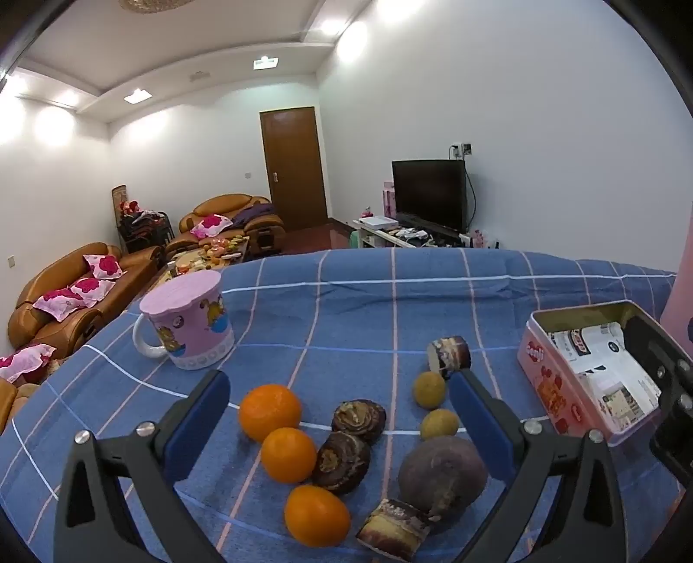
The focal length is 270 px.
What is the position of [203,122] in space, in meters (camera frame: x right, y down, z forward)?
(-2.101, -2.699, 3.065)

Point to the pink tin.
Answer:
(559, 399)

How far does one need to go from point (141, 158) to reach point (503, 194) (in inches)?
183.37

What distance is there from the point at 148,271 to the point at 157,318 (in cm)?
292.1

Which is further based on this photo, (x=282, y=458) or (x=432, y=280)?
(x=432, y=280)

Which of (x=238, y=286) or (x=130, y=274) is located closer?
(x=238, y=286)

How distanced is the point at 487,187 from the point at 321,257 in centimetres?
141.9

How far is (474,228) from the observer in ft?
4.877

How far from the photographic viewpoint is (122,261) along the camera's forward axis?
2.458 metres

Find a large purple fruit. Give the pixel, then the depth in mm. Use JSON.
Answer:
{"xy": [442, 474], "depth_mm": 99}

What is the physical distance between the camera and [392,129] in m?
2.013

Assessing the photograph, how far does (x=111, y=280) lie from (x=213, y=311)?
108.43 inches

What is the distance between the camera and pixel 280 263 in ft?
1.166

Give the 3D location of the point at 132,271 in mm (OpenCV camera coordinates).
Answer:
(-2228, -266, 2227)

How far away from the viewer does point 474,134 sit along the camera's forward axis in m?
1.218

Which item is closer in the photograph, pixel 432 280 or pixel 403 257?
pixel 432 280

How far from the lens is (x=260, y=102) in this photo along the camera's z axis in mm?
3243

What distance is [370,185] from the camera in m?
2.742

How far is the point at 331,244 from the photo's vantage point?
134.62 inches

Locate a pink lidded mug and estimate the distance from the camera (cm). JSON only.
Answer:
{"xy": [191, 321], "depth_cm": 23.3}
